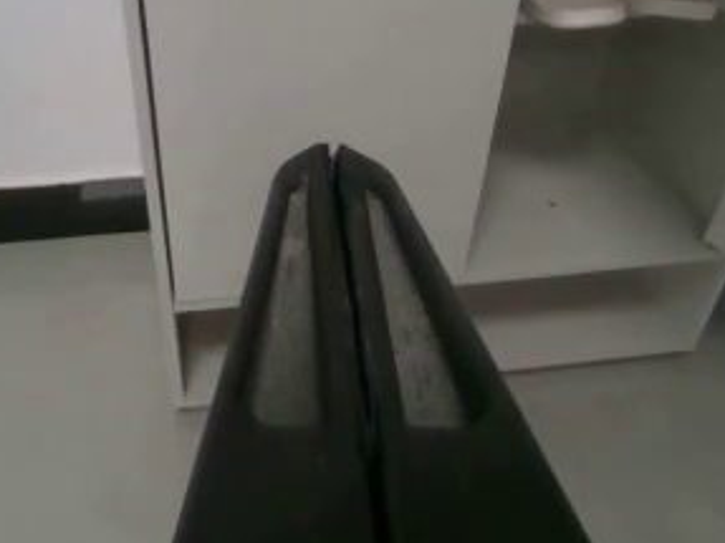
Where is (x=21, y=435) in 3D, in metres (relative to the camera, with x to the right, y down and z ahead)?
(-0.279, 0.134, 0.659)

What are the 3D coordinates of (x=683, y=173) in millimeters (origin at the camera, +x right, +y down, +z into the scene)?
(272, -86, 738)

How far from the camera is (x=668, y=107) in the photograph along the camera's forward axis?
2.453ft

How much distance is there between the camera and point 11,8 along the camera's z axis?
0.653 metres

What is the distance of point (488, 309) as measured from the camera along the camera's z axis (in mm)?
753

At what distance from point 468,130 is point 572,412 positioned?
29.9cm

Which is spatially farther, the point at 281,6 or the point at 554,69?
the point at 554,69

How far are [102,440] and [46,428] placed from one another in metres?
0.049

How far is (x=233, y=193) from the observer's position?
0.522 meters

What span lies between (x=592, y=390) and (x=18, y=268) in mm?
544

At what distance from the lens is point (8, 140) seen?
0.736 m

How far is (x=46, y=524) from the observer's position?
60.9cm

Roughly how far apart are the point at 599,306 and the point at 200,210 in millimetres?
418

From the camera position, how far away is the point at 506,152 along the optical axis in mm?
764

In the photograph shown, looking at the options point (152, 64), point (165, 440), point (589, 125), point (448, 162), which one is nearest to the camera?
point (152, 64)

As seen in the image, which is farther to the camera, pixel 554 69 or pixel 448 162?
pixel 554 69

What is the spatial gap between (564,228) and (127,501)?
409 millimetres

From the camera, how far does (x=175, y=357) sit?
627mm

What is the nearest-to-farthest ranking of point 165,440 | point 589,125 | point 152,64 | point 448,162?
point 152,64 → point 448,162 → point 165,440 → point 589,125

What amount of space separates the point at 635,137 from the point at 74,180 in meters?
0.535

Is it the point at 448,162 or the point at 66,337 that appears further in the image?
the point at 66,337

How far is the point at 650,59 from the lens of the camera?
2.510 feet

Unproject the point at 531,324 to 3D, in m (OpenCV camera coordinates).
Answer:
(0.147, 0.045, 0.761)
